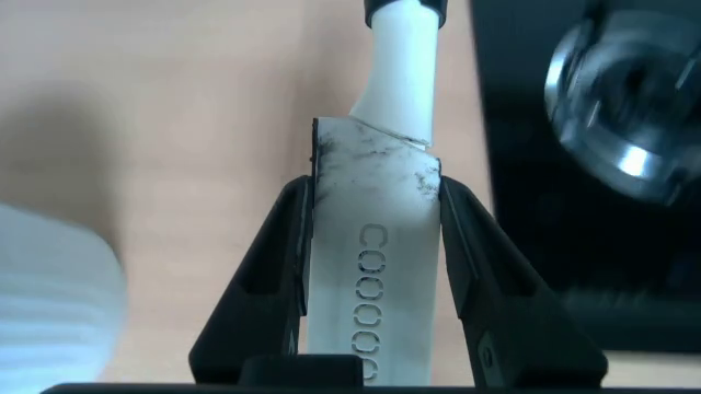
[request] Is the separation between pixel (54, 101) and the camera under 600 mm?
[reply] yep
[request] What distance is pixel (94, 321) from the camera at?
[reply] about 278 mm
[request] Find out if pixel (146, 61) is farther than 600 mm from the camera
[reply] nope
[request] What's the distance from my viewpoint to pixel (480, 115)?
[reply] about 400 mm
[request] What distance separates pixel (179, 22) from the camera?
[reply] about 457 mm
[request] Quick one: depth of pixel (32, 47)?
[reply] about 447 mm
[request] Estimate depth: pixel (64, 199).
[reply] about 363 mm
